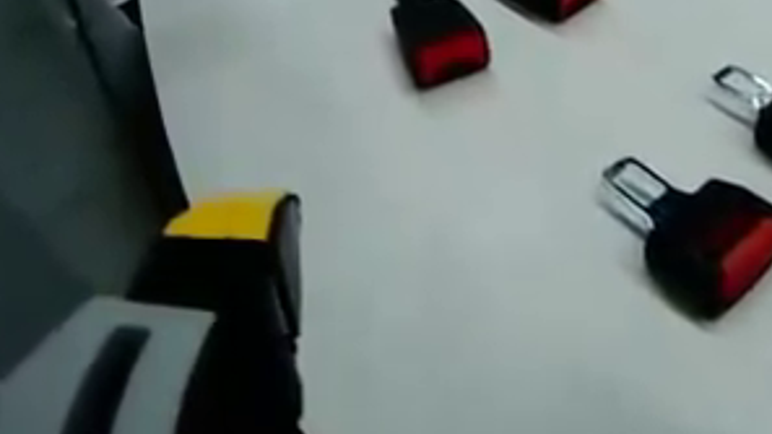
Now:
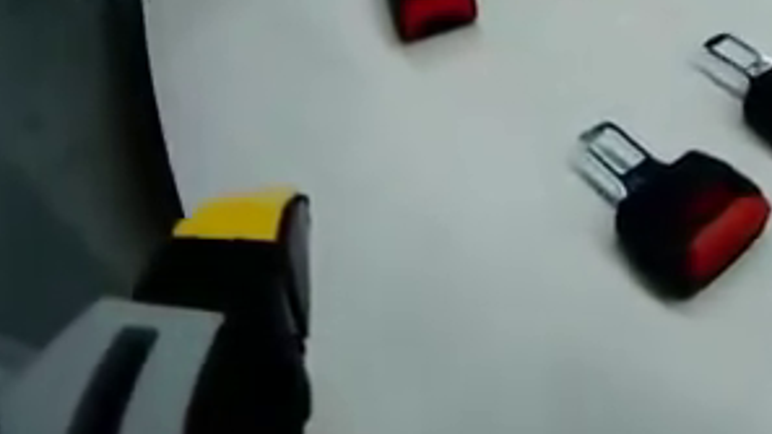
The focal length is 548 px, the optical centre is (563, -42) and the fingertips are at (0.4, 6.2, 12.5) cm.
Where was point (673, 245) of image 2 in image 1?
[703, 268]
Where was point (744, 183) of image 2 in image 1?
[765, 206]
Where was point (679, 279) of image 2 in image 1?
[709, 299]
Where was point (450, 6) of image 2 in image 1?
[464, 53]
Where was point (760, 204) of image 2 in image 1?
out of view
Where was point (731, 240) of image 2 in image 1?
[755, 260]
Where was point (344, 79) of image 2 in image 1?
[358, 127]
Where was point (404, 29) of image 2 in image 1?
[419, 77]
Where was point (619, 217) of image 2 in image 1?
[648, 246]
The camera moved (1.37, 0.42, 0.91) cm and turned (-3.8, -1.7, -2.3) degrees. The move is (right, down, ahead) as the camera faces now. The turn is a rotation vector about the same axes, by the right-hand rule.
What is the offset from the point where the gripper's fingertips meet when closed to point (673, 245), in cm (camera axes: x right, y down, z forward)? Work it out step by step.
In image 1: (703, 268)
Lens distortion: too large to triangulate
Depth by eye ≈ 17.2 cm
Right of the camera ≈ 3.9 cm
Down from the camera ≈ 10.2 cm
Offset = (right, down, depth) - fingertips = (3.9, 10.2, 17.2) - (0.4, 6.2, 12.5) = (3.5, 4.0, 4.7) cm
Would the fingertips close on that exact spot? no
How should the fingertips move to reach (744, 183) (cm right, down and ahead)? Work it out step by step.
In image 1: (765, 206)
Lens distortion: too large to triangulate
Depth by eye ≈ 18.9 cm
Right of the camera ≈ 6.9 cm
Down from the camera ≈ 8.6 cm
Offset = (right, down, depth) - fingertips = (6.9, 8.6, 18.9) - (0.4, 6.2, 12.5) = (6.5, 2.4, 6.4) cm
Would the fingertips close on that exact spot? no
